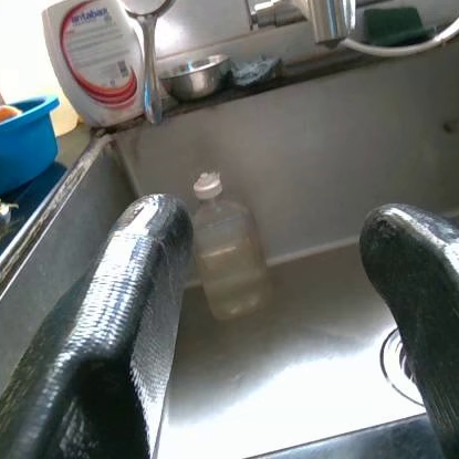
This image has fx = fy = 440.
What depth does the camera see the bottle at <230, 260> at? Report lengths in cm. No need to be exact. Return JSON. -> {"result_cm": 50}
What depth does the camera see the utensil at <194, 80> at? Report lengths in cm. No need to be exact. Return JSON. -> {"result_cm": 49}
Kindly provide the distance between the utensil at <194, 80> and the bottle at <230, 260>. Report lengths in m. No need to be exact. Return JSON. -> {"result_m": 0.21}
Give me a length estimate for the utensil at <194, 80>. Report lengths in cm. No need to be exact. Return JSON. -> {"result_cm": 8}
